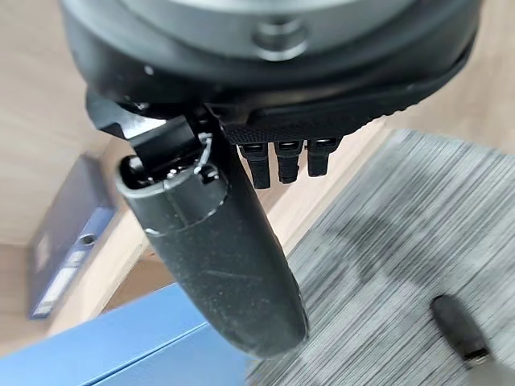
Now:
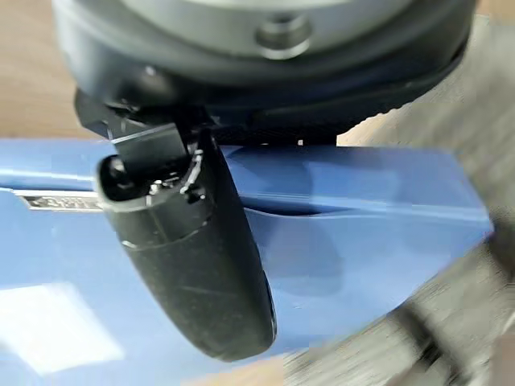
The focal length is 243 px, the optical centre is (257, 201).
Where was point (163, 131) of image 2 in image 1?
moved
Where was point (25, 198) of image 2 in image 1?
out of view
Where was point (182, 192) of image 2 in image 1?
moved
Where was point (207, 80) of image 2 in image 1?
on the gripper
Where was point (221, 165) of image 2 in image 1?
on the gripper
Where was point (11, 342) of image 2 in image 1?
out of view
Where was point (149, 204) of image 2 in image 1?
moved
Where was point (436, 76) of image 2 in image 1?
on the gripper
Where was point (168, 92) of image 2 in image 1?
on the gripper
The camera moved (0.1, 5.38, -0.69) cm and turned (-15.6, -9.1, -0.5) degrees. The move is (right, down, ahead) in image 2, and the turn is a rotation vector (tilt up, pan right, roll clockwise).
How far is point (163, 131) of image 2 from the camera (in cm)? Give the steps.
Match in image 1: it moved, so can't triangulate
Estimated depth ~ 5.6 cm
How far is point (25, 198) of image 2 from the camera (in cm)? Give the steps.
Match in image 1: out of view, so can't triangulate
Estimated depth ~ 9.5 cm
